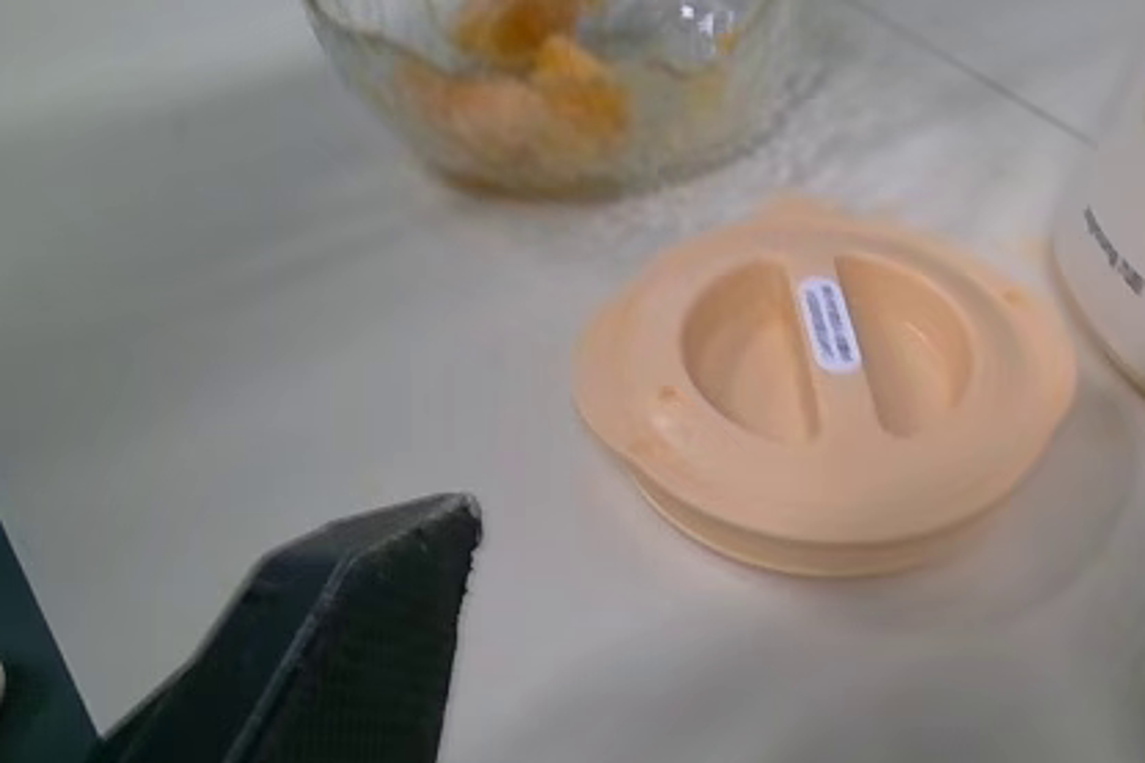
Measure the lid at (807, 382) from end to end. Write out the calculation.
True size ~ 12.4 cm
Endpoints: (636, 281), (1003, 498)
Size in the image = sqrt((1003 - 636)**2 + (498 - 281)**2) = 426 px
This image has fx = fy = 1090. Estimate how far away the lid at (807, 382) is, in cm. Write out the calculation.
Depth = focal length * true size / size in the image = 1090 * 12.4 / 426 = 31.7 cm
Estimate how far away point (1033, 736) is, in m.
0.25
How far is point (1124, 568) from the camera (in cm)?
28.5
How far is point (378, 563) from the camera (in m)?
0.08
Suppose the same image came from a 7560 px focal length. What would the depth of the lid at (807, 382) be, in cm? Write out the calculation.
Depth = focal length * true size / size in the image = 7560 * 12.4 / 426 = 220.1 cm
